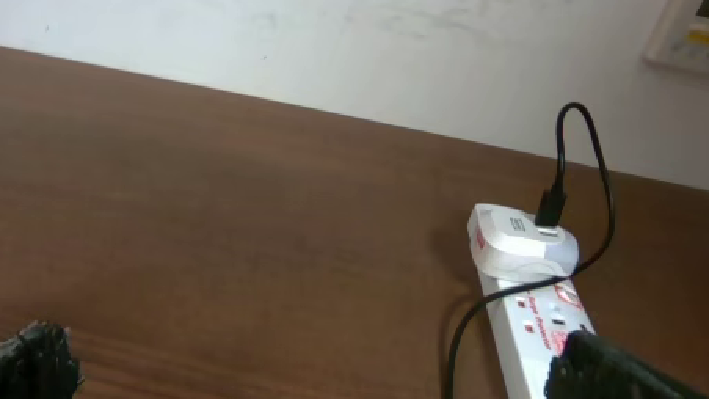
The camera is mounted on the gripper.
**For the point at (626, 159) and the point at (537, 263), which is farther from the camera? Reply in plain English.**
My answer is the point at (626, 159).

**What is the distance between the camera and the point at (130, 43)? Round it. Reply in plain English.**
The camera is 23 in from the point at (130, 43).

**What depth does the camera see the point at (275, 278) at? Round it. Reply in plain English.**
About 14 in from the camera.

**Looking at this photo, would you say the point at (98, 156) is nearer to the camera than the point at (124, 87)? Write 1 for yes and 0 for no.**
1

